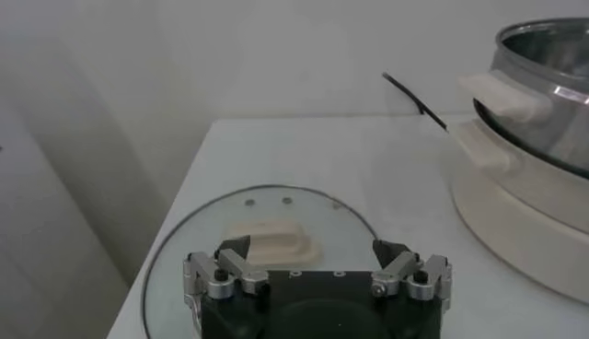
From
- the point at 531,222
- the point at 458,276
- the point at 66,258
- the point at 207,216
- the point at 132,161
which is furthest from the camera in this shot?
the point at 132,161

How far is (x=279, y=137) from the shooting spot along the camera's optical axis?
58.5 cm

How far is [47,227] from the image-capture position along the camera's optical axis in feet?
1.86

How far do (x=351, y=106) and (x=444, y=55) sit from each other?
0.20 meters

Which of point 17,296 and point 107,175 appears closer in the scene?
point 17,296

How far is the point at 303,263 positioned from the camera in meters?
0.34

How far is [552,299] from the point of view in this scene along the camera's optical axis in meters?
0.32

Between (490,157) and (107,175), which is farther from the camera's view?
(107,175)

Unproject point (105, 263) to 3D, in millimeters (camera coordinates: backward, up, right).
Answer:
(-727, -225, -462)

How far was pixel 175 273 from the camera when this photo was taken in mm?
354

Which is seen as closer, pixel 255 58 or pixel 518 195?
pixel 518 195

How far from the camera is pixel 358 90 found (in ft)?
2.02

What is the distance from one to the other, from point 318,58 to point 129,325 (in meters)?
0.51

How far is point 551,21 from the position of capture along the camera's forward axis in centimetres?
38.2

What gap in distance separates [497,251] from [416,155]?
214mm

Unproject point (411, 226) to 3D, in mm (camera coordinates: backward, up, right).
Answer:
(-408, -74, 156)

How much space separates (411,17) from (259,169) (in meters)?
0.38

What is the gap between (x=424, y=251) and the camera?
374mm

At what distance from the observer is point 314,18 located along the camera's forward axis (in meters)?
0.54

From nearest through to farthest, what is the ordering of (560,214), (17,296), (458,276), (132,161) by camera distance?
(560,214), (458,276), (17,296), (132,161)

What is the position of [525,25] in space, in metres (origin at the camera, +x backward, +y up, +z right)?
(-0.376, 0.182, 0.288)

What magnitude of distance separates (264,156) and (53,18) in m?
0.45

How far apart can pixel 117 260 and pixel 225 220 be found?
0.76m
